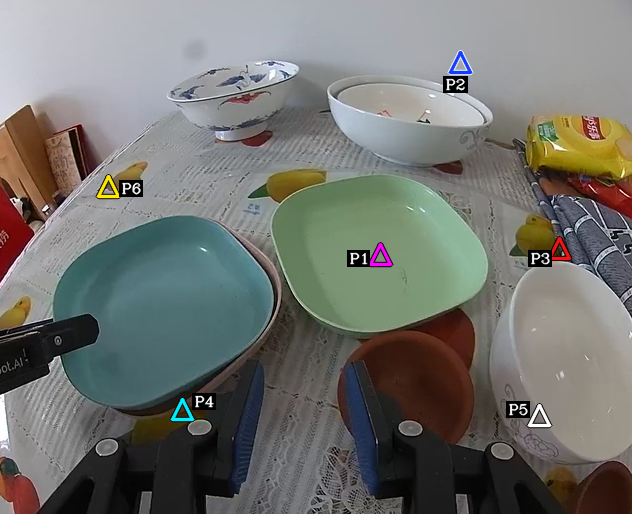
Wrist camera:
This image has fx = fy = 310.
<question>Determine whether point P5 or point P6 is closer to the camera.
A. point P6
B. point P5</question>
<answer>B</answer>
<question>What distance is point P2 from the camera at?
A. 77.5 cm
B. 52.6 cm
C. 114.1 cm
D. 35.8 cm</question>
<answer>D</answer>
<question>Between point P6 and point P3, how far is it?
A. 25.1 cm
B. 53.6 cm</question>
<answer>B</answer>
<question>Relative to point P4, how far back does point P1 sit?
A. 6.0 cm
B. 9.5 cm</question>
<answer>B</answer>
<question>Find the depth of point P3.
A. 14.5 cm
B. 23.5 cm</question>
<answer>B</answer>
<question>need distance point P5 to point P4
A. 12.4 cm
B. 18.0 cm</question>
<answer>B</answer>
